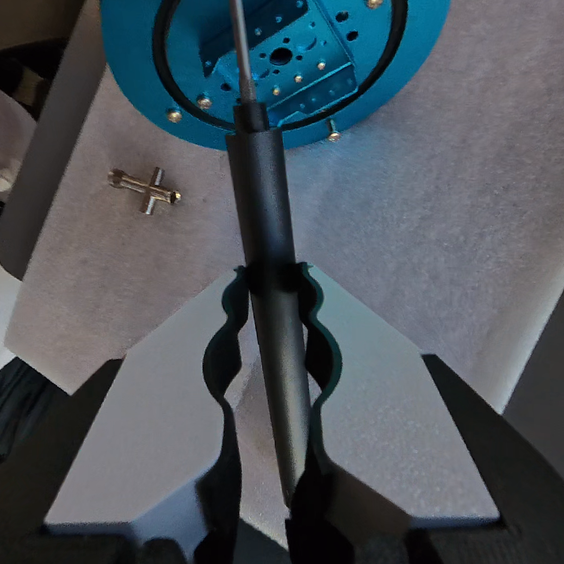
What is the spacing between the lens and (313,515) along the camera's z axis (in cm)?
17.7

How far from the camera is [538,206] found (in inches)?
7.03

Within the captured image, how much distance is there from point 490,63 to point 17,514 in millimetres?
224

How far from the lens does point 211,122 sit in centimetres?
19.4

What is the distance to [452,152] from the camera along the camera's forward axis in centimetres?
19.4

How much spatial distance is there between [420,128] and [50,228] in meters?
0.23

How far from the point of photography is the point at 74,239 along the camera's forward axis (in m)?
0.27

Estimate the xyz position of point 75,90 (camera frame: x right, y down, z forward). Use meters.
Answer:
(-0.135, -0.125, 0.295)

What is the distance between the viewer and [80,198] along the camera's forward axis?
275 millimetres

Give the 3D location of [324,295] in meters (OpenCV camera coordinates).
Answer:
(0.011, 0.004, 0.116)

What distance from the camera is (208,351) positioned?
9.5 cm

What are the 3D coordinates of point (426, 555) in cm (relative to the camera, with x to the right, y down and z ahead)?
(2.0, 3.8, 5.9)

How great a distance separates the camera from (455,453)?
0.07 metres

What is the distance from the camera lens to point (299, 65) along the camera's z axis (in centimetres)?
16.8

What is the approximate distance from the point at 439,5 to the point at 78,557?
7.32 inches

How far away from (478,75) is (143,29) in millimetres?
139
